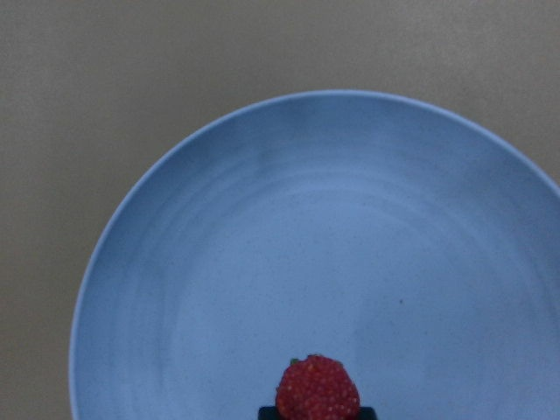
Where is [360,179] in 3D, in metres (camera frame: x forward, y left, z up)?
(0.198, -0.039, 0.014)

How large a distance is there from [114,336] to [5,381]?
0.072m

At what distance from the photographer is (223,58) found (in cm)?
21.9

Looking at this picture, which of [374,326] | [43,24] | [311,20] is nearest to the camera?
[374,326]

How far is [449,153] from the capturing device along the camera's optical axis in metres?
0.187

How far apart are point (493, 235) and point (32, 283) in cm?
23.4

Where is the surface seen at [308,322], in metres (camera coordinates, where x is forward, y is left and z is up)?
(0.191, -0.013, -0.054)

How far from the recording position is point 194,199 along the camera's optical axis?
0.652 feet

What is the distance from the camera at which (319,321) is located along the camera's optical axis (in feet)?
0.624

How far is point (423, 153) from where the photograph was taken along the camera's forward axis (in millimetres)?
190

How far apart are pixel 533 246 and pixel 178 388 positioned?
0.177 meters

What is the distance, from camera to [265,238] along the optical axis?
0.199m

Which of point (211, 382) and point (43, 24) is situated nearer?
point (211, 382)

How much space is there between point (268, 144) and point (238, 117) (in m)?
0.019

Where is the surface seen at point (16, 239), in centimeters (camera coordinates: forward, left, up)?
(22.1, 14.5, -1.7)

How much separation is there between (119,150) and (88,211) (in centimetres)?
3.6

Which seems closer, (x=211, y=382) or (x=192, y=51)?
(x=211, y=382)

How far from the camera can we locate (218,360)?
0.195m

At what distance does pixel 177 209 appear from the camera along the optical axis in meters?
0.198

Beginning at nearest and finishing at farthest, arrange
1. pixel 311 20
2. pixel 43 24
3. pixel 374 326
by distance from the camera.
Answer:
pixel 374 326 < pixel 311 20 < pixel 43 24

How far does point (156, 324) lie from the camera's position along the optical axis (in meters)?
0.198

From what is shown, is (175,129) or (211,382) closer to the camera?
(211,382)

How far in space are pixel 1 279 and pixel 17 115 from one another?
0.093 meters
